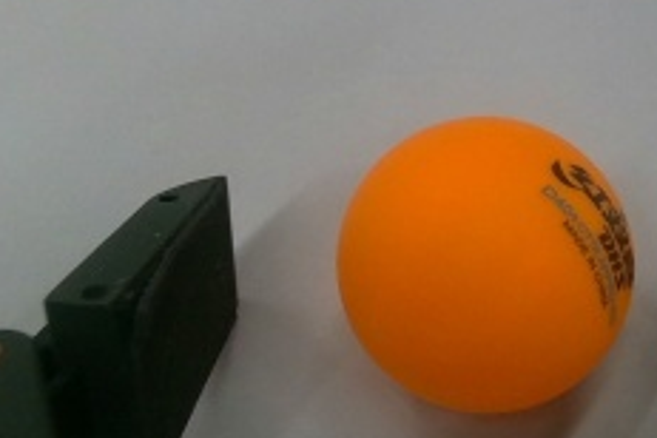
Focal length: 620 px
A grasp on the orange ball at x=487, y=257 requires a jaw opening of about 3.6 cm.
The distance from the camera to the orange ball at x=487, y=257 is 7.0 cm.
